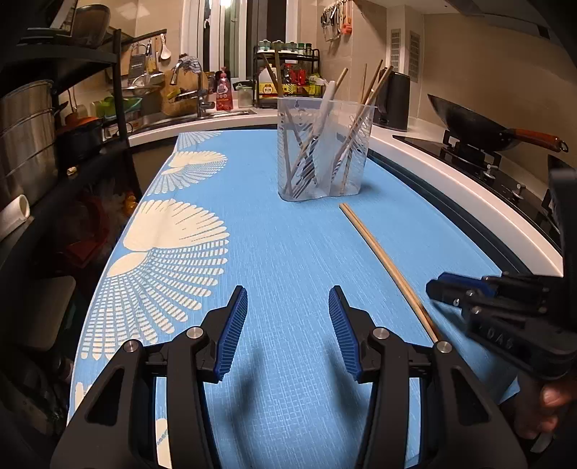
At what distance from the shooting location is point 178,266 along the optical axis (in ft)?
0.713

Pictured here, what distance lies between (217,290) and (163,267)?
0.237 feet

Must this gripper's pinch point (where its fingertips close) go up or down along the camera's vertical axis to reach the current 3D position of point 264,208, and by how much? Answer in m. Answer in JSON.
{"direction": "up", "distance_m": 0.073}

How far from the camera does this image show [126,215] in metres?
0.783

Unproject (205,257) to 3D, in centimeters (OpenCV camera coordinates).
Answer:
(-9.2, 2.4, 23.2)

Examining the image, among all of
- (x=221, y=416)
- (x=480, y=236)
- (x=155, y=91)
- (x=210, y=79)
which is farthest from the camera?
(x=210, y=79)

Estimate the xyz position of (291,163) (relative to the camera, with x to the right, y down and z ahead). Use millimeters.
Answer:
(3, -103, 306)

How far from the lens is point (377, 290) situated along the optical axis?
19.9 centimetres

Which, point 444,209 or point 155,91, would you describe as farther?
point 155,91

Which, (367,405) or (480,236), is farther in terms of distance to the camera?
(480,236)

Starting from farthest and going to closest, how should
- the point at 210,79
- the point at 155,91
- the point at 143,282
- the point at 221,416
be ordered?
1. the point at 210,79
2. the point at 155,91
3. the point at 143,282
4. the point at 221,416

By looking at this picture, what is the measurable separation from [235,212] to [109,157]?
2.116 ft

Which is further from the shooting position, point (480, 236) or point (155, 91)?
point (155, 91)

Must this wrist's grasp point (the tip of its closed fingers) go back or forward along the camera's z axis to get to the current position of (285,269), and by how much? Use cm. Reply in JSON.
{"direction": "forward", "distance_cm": 9.2}

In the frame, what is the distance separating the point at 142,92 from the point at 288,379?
1395 mm

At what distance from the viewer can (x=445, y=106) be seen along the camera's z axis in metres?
0.415

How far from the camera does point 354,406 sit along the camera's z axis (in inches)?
4.49

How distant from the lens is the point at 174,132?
0.728m

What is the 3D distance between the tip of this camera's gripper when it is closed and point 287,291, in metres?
0.072

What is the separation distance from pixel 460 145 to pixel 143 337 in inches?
31.53

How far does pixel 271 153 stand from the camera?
514 millimetres

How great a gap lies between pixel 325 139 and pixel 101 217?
2.411 feet

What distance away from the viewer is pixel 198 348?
7.1 cm

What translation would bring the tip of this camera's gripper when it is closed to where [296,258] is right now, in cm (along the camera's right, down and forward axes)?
(0.9, -1.0, 10.6)

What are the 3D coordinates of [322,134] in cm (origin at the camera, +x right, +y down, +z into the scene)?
(4.7, -14.2, 28.7)

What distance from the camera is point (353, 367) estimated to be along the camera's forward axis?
0.068 meters
